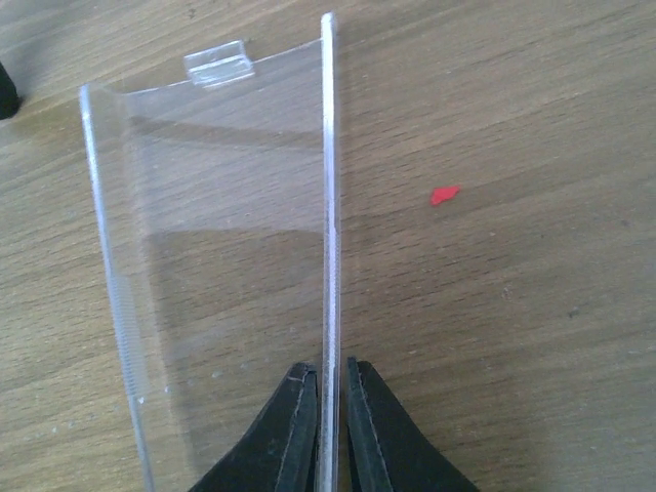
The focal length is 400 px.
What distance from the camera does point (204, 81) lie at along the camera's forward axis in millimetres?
133

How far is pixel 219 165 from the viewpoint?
0.408 ft

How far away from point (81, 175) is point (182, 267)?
0.184ft

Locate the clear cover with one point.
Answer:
(221, 224)

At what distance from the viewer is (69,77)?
152 millimetres

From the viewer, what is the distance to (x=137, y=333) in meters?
0.118

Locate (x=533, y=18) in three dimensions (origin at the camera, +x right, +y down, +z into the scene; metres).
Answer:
(0.056, -0.063, 0.109)

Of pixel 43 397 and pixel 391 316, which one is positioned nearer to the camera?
pixel 391 316

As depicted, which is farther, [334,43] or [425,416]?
[334,43]

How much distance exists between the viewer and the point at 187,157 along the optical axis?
5.05 inches

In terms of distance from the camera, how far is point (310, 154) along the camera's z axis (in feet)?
0.384

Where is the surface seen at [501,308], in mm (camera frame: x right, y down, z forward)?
(41, 14, 94)

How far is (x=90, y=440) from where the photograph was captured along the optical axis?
114 millimetres

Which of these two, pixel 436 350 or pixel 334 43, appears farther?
pixel 334 43

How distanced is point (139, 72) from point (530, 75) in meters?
0.128

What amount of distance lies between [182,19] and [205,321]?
109 mm

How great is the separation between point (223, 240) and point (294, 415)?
6.2cm

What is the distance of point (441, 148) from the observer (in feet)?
0.352
